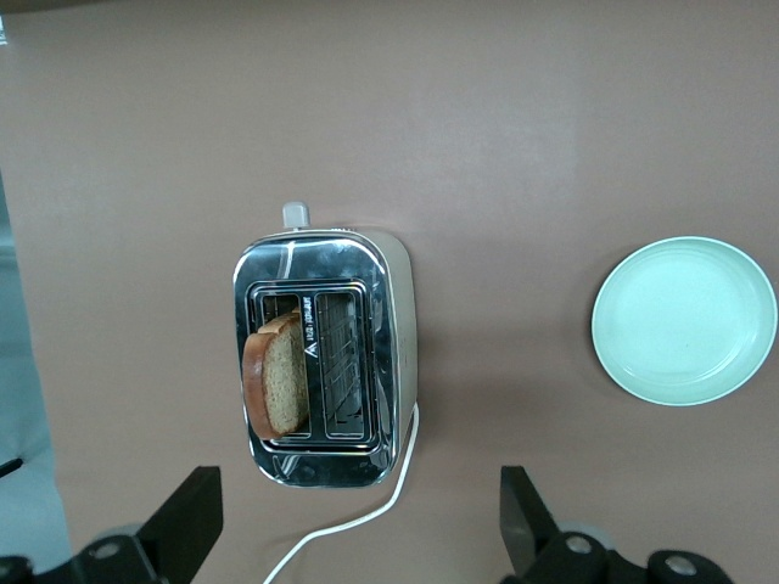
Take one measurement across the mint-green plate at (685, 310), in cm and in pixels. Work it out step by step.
Physical size ≈ 19.7 cm
Edges: (668, 240), (701, 402)
Size in the image = √((701 − 668)² + (402 − 240)²) = 165 px
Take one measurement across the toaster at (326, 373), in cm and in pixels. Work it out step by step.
Physical size ≈ 24.4 cm
Edges: (322, 229), (330, 486)
Size in the image = √((330 − 322)² + (486 − 229)²) = 257 px
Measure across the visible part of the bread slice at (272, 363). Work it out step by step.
Physical size ≈ 10.2 cm
Edges: (268, 323), (280, 436)
Size in the image = √((280 − 268)² + (436 − 323)²) = 114 px
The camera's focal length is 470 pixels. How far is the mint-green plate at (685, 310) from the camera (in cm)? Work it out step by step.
Distance from the camera = focal length × physical size / size in the image = 470 × 19.7 / 165 = 56.1 cm
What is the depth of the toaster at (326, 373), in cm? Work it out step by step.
Distance from the camera = focal length × physical size / size in the image = 470 × 24.4 / 257 = 44.6 cm
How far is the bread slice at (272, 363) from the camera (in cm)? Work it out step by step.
Distance from the camera = focal length × physical size / size in the image = 470 × 10.2 / 114 = 42.1 cm
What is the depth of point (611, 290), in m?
0.557
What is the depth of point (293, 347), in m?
0.454
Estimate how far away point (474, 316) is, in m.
0.593
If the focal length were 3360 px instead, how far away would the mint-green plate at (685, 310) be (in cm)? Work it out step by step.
Distance from the camera = focal length × physical size / size in the image = 3360 × 19.7 / 165 = 401.2 cm
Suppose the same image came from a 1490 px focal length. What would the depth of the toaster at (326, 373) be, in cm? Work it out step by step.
Distance from the camera = focal length × physical size / size in the image = 1490 × 24.4 / 257 = 141.5 cm
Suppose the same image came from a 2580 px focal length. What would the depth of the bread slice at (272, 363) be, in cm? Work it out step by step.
Distance from the camera = focal length × physical size / size in the image = 2580 × 10.2 / 114 = 230.8 cm
